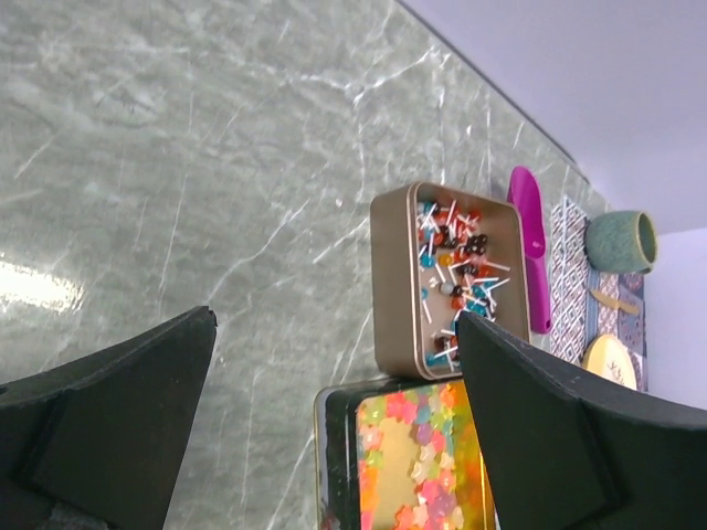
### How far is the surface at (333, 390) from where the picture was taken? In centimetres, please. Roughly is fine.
37

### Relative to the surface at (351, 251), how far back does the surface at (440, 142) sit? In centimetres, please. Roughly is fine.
11

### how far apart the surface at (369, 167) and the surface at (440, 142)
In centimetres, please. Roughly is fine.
13

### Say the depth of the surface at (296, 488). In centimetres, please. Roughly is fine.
35

